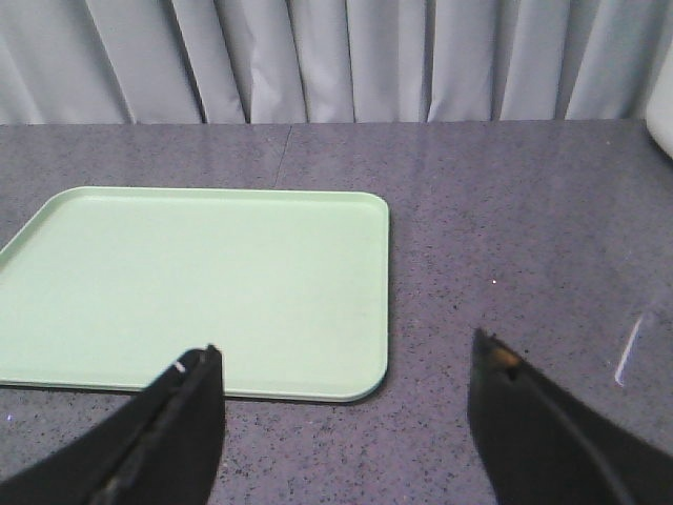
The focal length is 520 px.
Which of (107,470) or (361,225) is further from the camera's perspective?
(361,225)

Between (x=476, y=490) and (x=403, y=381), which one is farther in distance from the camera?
(x=403, y=381)

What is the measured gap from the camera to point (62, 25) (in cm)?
68.5

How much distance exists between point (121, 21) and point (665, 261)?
0.676m

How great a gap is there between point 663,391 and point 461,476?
16.5 cm

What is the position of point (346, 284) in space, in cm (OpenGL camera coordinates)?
(1.2, -4.0, -46.8)

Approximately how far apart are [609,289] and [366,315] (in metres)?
0.215

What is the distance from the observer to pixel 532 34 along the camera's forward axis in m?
0.653

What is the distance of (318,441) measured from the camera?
35.2 centimetres

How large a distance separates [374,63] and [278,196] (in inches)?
9.85

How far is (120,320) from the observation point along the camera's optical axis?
17.26 inches

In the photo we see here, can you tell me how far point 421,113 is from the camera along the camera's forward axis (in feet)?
2.421

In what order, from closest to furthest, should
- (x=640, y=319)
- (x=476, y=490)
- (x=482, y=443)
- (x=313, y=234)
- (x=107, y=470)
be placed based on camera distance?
(x=107, y=470) < (x=482, y=443) < (x=476, y=490) < (x=640, y=319) < (x=313, y=234)

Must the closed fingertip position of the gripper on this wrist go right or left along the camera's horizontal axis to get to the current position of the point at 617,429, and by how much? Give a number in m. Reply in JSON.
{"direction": "right", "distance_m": 0.039}

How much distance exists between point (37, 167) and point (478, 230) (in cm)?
55.0

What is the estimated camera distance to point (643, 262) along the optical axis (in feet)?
1.581

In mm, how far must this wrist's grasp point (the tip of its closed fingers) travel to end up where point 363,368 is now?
286

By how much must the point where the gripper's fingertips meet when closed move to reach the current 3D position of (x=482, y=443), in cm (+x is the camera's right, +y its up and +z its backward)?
(2.8, -1.0, 0.9)

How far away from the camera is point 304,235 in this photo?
0.526 metres

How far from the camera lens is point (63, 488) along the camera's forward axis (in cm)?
6.5

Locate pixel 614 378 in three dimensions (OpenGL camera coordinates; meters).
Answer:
(0.207, -0.101, -0.384)

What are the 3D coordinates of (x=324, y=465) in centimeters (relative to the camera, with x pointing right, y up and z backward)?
(-0.6, -14.6, -33.9)

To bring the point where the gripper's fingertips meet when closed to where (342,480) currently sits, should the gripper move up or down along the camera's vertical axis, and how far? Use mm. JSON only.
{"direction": "down", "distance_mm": 120}

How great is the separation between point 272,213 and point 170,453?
0.476 metres

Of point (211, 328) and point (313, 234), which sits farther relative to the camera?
point (313, 234)

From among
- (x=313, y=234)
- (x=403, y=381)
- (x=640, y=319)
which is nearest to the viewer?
(x=403, y=381)

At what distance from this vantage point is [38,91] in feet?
2.442
